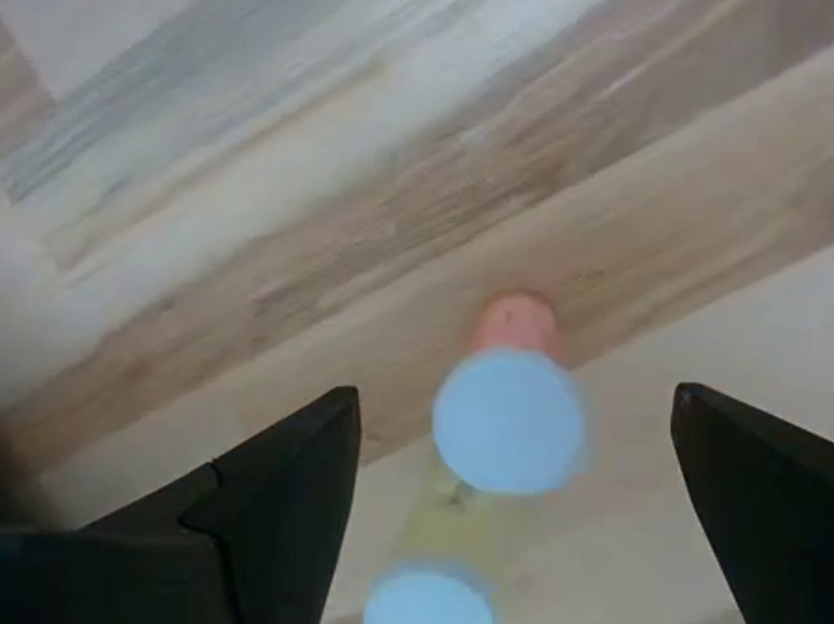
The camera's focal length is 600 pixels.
To grasp the white cap at [511, 422], the gripper must open about 26 mm.
In this image, the depth of the white cap at [511, 422] is roughly 104 mm.
